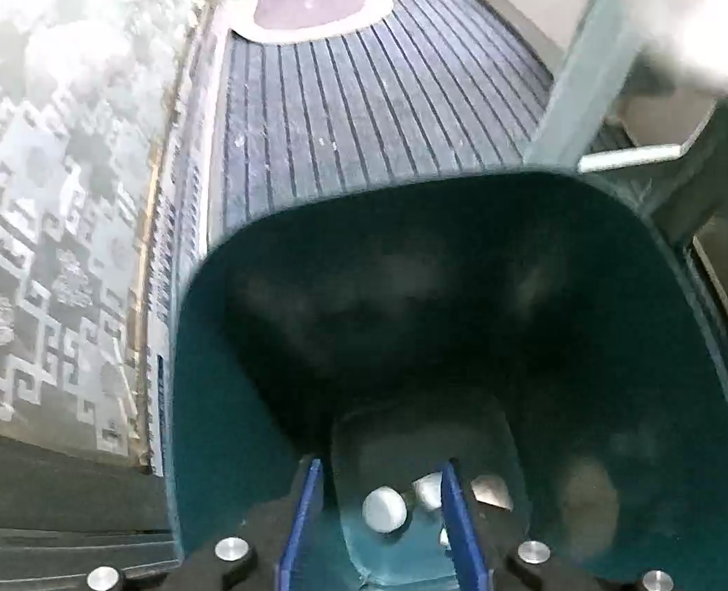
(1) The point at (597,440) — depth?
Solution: 24.5 cm
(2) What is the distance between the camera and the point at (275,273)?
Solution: 21.3 cm
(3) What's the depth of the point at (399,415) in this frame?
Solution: 40.9 cm
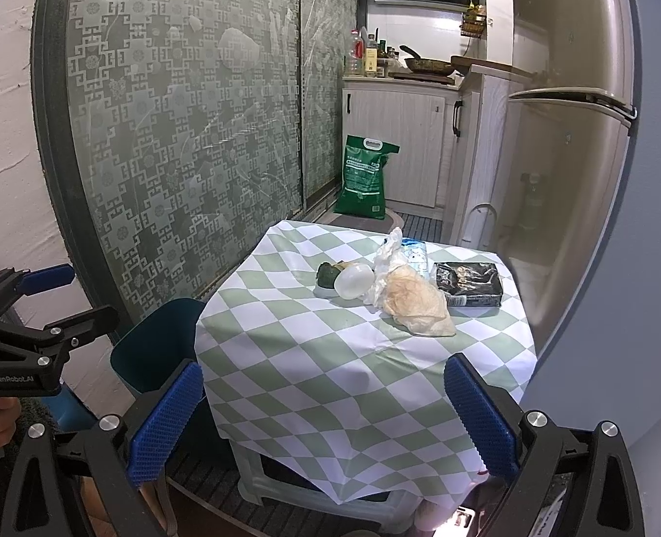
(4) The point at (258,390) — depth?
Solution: 25.3 cm
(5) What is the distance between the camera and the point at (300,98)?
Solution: 105.7 cm
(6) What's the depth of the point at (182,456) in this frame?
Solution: 51.1 cm
